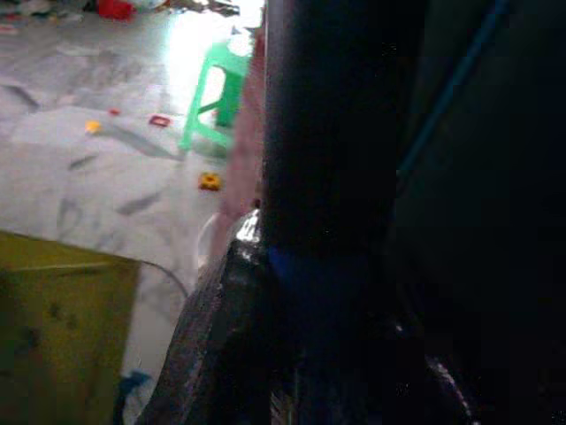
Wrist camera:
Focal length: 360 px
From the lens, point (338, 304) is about 7 centimetres away.
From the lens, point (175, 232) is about 104 centimetres away.
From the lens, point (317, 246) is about 6 centimetres away.
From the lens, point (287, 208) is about 6 centimetres away.
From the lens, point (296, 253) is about 6 centimetres away.
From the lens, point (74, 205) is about 101 centimetres away.
